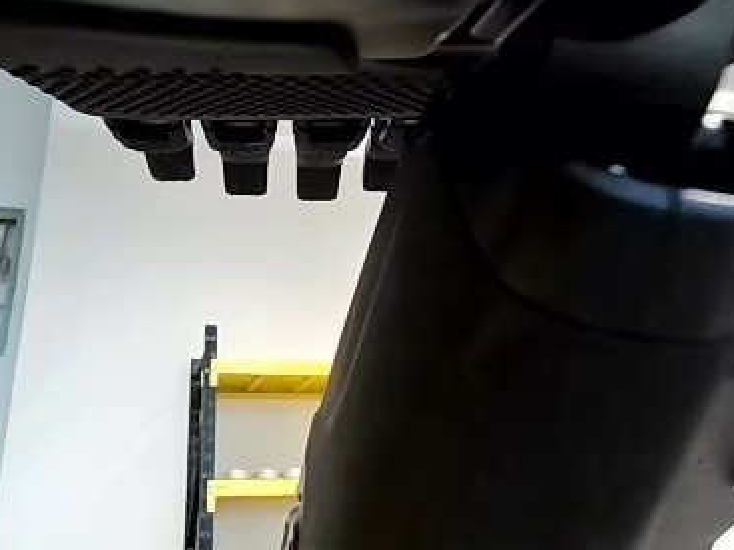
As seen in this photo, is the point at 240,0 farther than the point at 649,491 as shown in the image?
No

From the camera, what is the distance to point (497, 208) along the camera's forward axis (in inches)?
2.53

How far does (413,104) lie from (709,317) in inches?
1.58

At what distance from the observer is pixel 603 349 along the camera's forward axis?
0.067m

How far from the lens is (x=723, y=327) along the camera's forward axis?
0.067 meters

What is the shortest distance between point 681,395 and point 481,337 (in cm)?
2.2

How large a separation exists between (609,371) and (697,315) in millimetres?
10

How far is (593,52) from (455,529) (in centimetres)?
5.8

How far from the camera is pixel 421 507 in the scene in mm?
80

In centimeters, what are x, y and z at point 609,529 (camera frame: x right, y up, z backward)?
(2.8, -3.0, -7.9)

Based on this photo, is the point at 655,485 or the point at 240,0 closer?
the point at 240,0

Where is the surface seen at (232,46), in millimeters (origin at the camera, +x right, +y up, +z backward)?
(-14, 24, -61)

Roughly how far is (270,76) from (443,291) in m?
0.033

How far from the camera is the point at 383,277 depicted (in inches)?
3.01

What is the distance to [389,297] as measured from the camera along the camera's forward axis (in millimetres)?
75

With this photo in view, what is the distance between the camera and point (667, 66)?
0.209 ft

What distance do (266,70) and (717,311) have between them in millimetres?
54

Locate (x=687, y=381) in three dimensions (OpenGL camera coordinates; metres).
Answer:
(0.034, -0.011, -0.070)

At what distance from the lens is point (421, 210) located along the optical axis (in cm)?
7.0

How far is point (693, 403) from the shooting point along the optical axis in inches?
2.81
